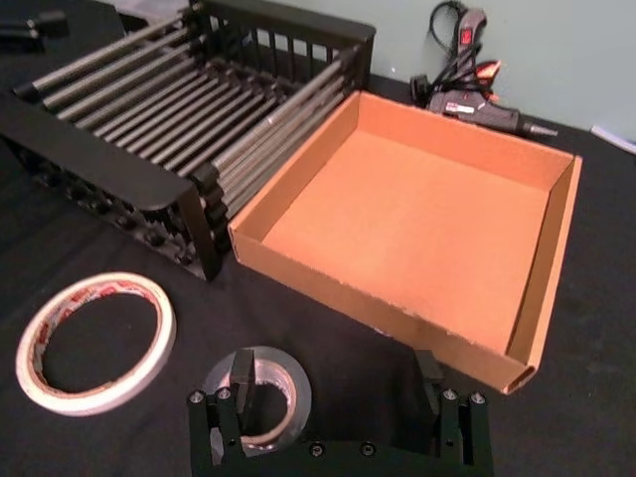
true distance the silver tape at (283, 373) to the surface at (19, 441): 15 centimeters.
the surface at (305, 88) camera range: 30 centimeters.
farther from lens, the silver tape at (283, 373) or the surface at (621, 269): The surface at (621, 269).
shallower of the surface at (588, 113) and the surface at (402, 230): The surface at (402, 230).
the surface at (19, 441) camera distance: 21 centimeters.
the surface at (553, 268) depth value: 24 centimeters.
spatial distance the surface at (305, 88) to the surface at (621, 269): 27 centimeters.
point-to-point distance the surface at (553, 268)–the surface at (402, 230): 11 centimeters.
